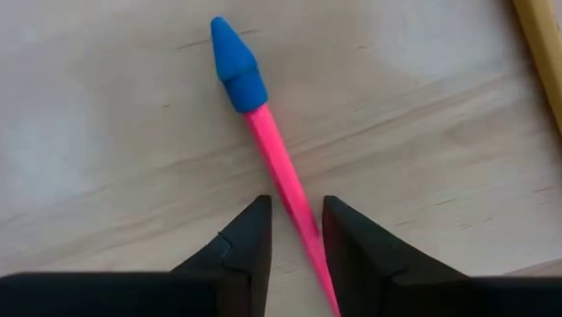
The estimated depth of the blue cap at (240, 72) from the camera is 2.9 inches.
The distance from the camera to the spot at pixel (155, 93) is 3.3 inches.
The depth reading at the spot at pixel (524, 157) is 3.8 inches.
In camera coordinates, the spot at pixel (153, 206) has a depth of 3.8 inches.
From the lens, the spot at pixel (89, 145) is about 3.5 inches away.
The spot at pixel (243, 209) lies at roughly 3.9 inches from the camera.
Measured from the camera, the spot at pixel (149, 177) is 3.6 inches away.
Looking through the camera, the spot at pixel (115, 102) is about 3.3 inches away.
